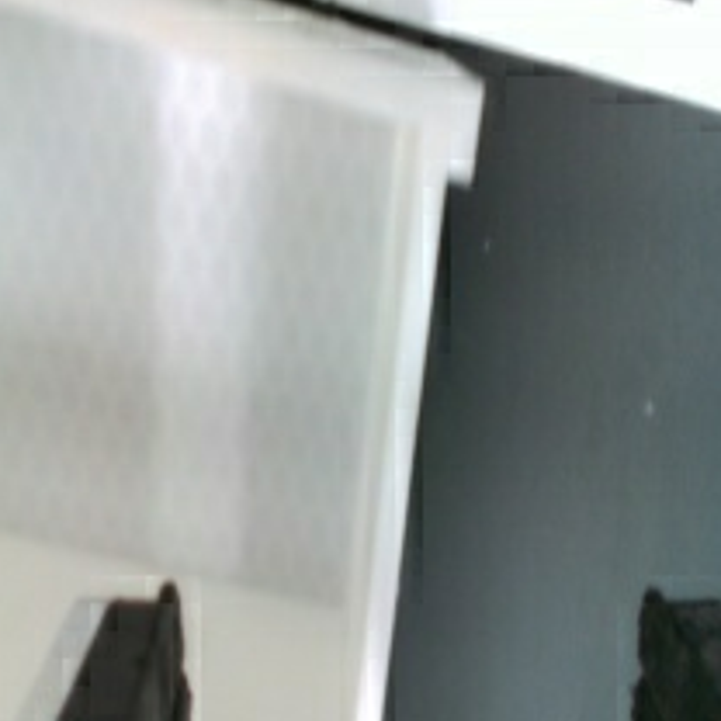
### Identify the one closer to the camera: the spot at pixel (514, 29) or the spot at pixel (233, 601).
The spot at pixel (514, 29)

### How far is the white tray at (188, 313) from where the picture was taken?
Approx. 12.9cm

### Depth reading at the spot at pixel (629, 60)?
Approx. 12.0cm

